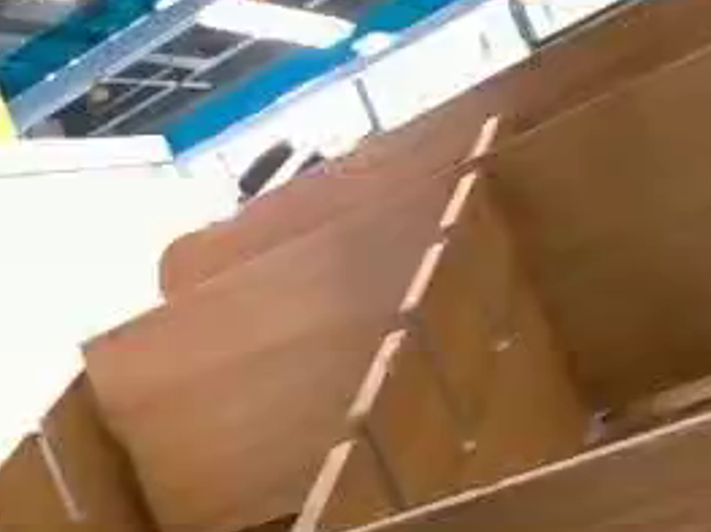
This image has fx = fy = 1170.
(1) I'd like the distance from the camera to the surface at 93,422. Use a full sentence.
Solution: The surface at 93,422 appears at a camera distance of 10.0 in.
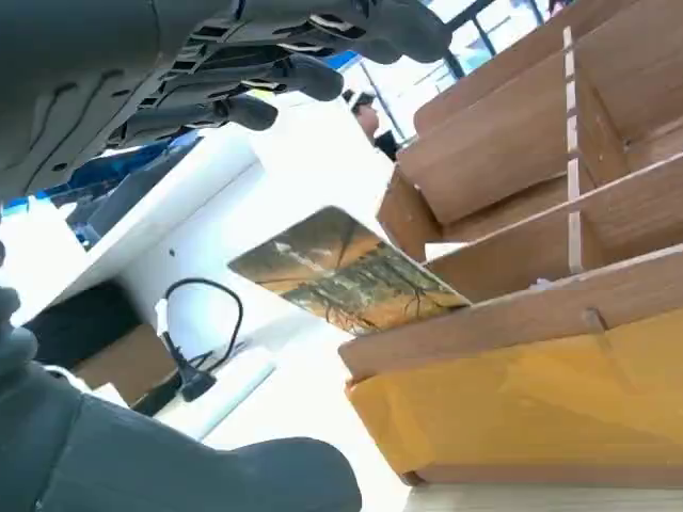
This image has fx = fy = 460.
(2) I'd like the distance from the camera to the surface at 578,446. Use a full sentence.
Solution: The surface at 578,446 appears at a camera distance of 5.3 in.
